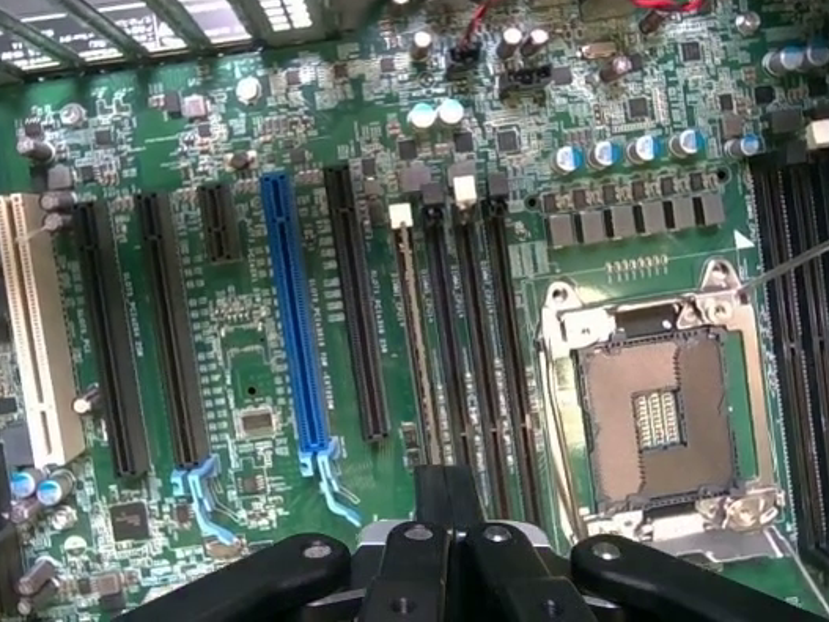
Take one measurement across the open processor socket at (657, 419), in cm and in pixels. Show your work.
Actual size ≈ 7.7 cm
Edge pixels: (550, 436), (764, 404)
Size in pixels = √((764 − 550)² + (436 − 404)²) = 216 px
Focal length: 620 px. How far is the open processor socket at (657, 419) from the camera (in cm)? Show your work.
Depth = focal length × actual size ÷ size in pixels = 620 × 7.7 ÷ 216 = 22.1 cm
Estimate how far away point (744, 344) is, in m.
0.213
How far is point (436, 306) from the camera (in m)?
0.209
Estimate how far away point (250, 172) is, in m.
0.208
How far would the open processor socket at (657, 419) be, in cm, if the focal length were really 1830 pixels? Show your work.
Depth = focal length × actual size ÷ size in pixels = 1830 × 7.7 ÷ 216 = 65.2 cm
